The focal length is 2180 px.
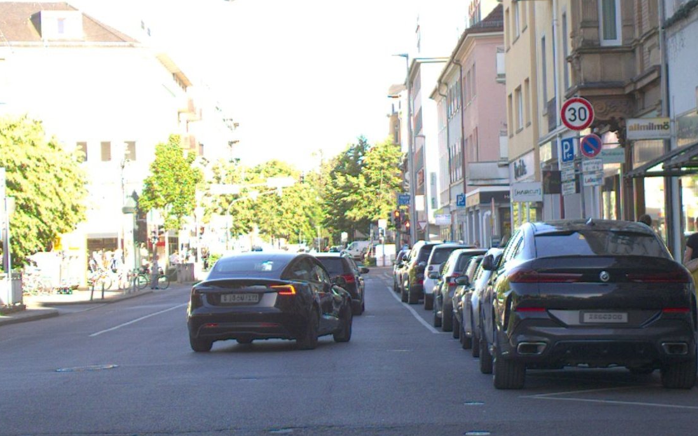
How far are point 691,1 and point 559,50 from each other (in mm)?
27212

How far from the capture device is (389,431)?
17373 millimetres

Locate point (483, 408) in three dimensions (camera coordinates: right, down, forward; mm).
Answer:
(1220, 1724, 19730)

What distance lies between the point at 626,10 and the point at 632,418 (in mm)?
28013

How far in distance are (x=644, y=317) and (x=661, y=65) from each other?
23830mm

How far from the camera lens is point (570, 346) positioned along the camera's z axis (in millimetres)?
20572

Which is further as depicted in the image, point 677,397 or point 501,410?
point 677,397

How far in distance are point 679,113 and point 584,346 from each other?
68.1 ft

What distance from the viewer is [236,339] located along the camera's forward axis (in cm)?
3091

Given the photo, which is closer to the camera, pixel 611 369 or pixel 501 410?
pixel 501 410

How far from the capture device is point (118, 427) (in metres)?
18.5

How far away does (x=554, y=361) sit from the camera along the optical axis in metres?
20.7

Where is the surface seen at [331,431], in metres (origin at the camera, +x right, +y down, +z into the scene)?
(-0.14, 1.70, 17.46)

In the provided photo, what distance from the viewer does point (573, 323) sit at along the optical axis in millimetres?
20701

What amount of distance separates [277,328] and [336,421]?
40.2 ft

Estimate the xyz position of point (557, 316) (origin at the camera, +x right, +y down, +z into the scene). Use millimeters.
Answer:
(1984, 930, 20705)

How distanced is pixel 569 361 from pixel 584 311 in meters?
0.50

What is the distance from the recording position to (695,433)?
656 inches

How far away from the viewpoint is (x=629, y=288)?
20649 millimetres

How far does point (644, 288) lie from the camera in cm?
2057
